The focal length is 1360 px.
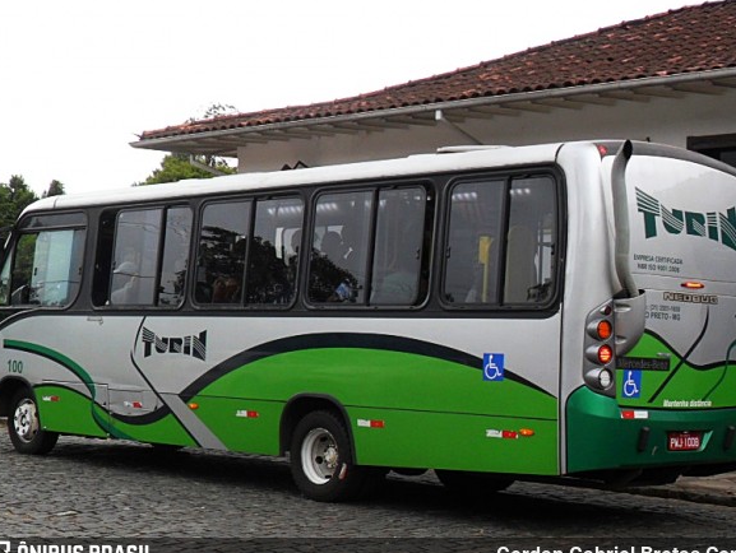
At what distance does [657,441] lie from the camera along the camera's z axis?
31.8 feet

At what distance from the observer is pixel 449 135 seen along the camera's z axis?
60.5 feet

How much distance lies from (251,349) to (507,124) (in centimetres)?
692

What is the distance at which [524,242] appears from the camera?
9.88 metres

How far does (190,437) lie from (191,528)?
2.99 meters

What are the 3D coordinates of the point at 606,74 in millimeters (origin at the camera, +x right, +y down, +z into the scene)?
(2743, -2325, 15632)

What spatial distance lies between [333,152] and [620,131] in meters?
5.12

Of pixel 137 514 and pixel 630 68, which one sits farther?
pixel 630 68

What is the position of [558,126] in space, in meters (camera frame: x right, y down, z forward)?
(2.40, -1.89, 17.16)

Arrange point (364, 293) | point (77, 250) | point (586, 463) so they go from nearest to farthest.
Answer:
point (586, 463) < point (364, 293) < point (77, 250)

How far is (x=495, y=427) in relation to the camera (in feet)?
32.5

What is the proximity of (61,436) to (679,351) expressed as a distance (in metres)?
10.4

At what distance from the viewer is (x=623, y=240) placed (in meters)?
9.48

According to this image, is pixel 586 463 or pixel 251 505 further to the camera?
pixel 251 505

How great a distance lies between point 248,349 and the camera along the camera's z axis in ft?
39.6

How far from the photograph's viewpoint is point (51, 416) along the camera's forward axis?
14577 millimetres

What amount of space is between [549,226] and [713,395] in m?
1.85

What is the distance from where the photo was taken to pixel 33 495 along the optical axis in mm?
11562

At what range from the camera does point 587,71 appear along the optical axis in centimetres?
1644

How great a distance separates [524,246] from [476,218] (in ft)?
1.88

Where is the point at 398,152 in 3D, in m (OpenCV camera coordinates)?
(0.43, -1.75, 19.09)

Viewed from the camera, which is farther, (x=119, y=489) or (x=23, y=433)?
(x=23, y=433)

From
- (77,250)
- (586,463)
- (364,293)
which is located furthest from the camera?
(77,250)
